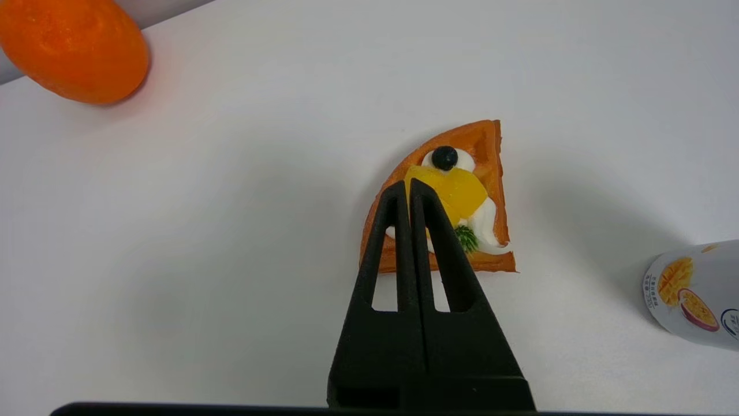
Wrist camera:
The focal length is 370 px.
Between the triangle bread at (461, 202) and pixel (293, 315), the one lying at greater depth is pixel (293, 315).
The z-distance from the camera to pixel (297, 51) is 0.29 meters.
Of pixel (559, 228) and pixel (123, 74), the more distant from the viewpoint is pixel (123, 74).
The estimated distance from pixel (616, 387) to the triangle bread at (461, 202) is 0.13 meters.
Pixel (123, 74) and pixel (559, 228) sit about 0.31 meters from each other.
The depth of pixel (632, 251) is 0.22 meters.
